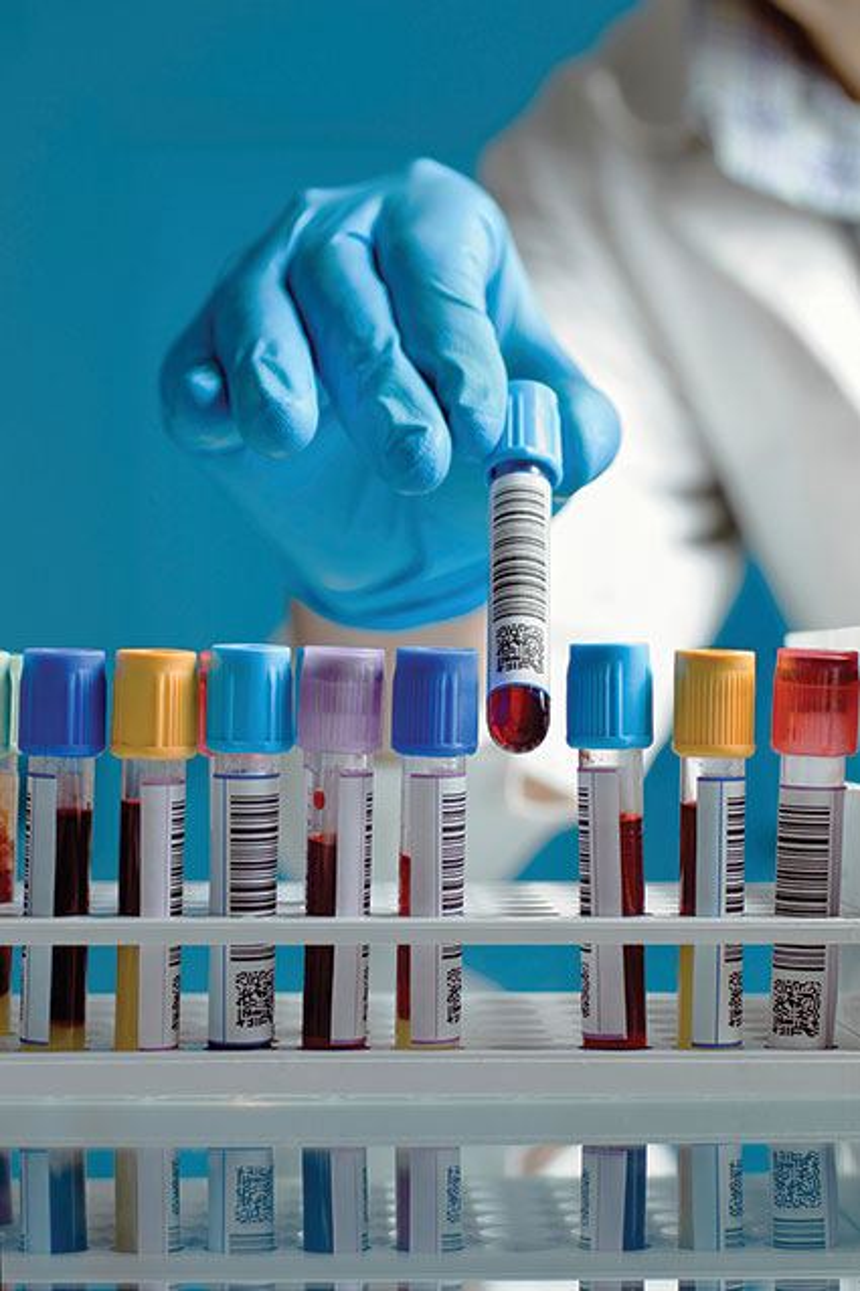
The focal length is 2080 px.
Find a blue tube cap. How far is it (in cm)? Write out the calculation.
Position in the image: (436, 703)
Edge pixels: (432, 755), (440, 648)
Size in pixels = sqrt((440 - 432)^2 + (755 - 648)^2) = 107 px
Real size ≈ 2.2 cm
Distance = focal length * real size / size in pixels = 2080 * 2.2 / 107 = 42.8 cm
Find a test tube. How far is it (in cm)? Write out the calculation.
Position in the image: (713, 832)
Edge pixels: (709, 1047), (713, 650)
Size in pixels = sqrt((713 - 709)^2 + (1047 - 650)^2) = 397 px
Real size ≈ 8.2 cm
Distance = focal length * real size / size in pixels = 2080 * 8.2 / 397 = 43.0 cm
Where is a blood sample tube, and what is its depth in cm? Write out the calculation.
Position in the image: (59, 832)
Edge pixels: (51, 1047), (63, 650)
Size in pixels = sqrt((63 - 51)^2 + (1047 - 650)^2) = 397 px
Real size ≈ 8.2 cm
Distance = focal length * real size / size in pixels = 2080 * 8.2 / 397 = 43.0 cm
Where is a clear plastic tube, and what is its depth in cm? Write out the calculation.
Position in the image: (612, 895)
Edge pixels: (610, 749), (614, 1047)
Size in pixels = sqrt((614 - 610)^2 + (1047 - 749)^2) = 298 px
Real size ≈ 6.2 cm
Distance = focal length * real size / size in pixels = 2080 * 6.2 / 298 = 43.3 cm
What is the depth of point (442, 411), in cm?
50.0
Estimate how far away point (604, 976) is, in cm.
42.4
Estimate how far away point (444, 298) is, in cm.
52.3
